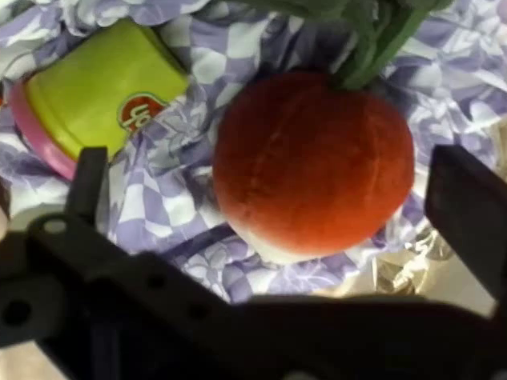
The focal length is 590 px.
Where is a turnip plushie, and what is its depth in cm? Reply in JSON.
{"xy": [311, 162], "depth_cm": 20.4}
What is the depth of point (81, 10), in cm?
20.8
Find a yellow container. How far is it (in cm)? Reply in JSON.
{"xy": [99, 86], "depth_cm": 21.3}
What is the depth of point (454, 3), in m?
0.230
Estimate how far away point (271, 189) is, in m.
0.208
